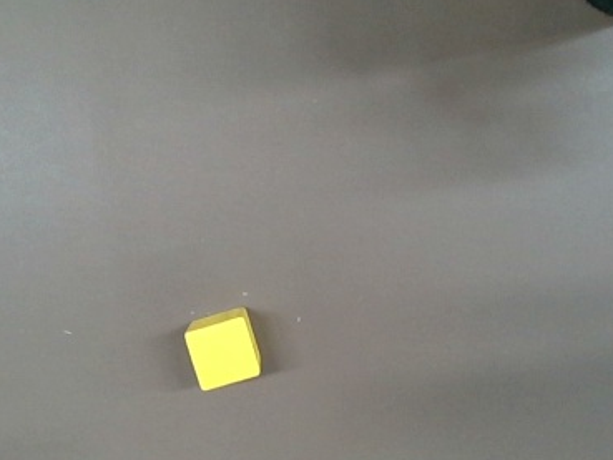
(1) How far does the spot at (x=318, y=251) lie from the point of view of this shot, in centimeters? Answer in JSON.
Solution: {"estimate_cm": 54.1}
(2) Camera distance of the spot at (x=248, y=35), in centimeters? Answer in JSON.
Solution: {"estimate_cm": 52.7}
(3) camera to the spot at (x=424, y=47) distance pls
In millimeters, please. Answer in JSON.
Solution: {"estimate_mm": 537}
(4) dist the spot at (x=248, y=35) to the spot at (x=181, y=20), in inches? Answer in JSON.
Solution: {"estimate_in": 2.2}
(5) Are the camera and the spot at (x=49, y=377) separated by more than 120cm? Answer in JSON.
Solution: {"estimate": false}
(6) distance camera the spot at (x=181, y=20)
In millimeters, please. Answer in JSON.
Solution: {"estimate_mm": 523}
